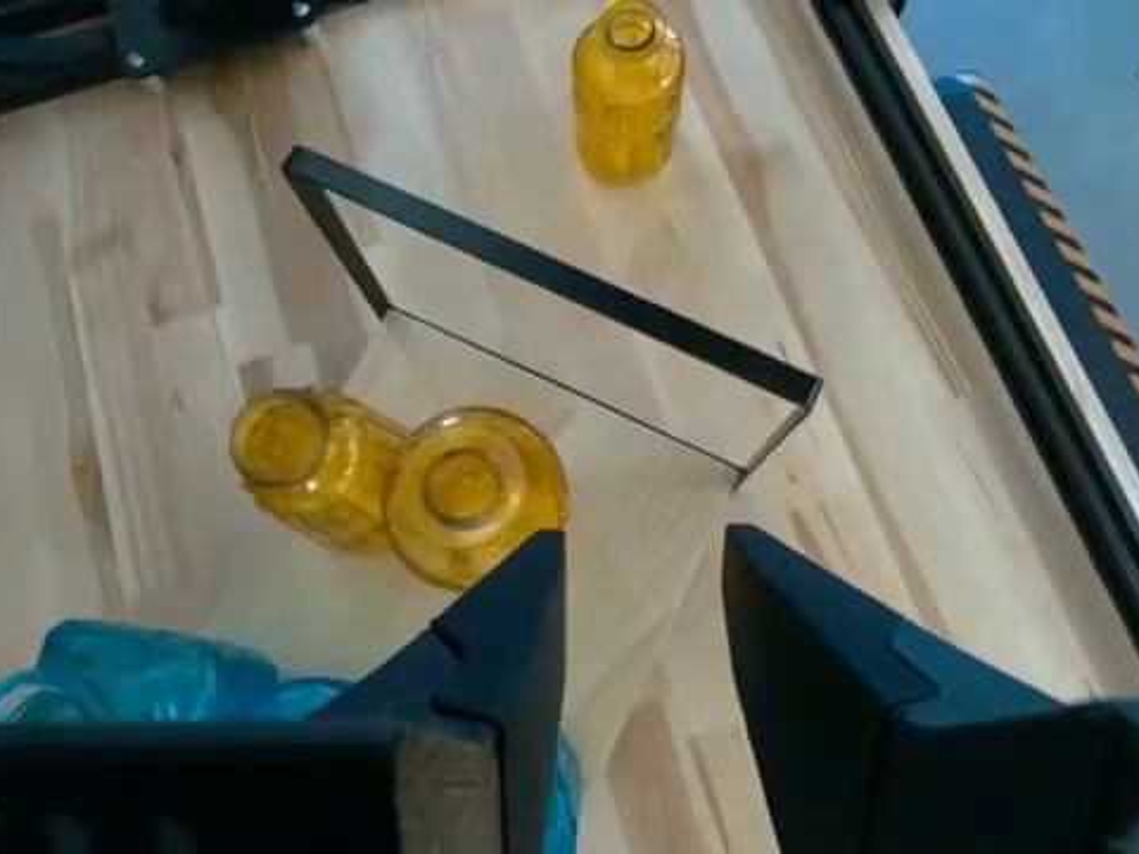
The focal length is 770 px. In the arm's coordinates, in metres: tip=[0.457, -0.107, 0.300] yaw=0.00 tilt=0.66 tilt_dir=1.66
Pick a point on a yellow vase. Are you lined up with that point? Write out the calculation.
Yellow vase: at (630, 51)
Where the gripper would land if it went straight down: (632, 631)
Gap right in the image ~ 0.003 m
Gap up in the image ~ 0.277 m
Image right, in the arm's axes = (cos(yaw), sin(yaw)) = (cos(0.00), sin(0.00)) = (1.000, 0.000)
Image up, in the arm's axes = (-sin(yaw), cos(yaw)) = (0.000, 1.000)
Move = gap right * image right + gap up * image up = 0.003 * (1.000, 0.000) + 0.277 * (0.000, 1.000) = (0.003, 0.277) m
New position = tip + move = (0.457, -0.107) + (0.003, 0.277) = (0.460, 0.170) m
Length of the move = sqrt(0.003**2 + 0.277**2) = 0.277 m
Lined up (within 0.02 m)? 0.277 >= 0.02, so no
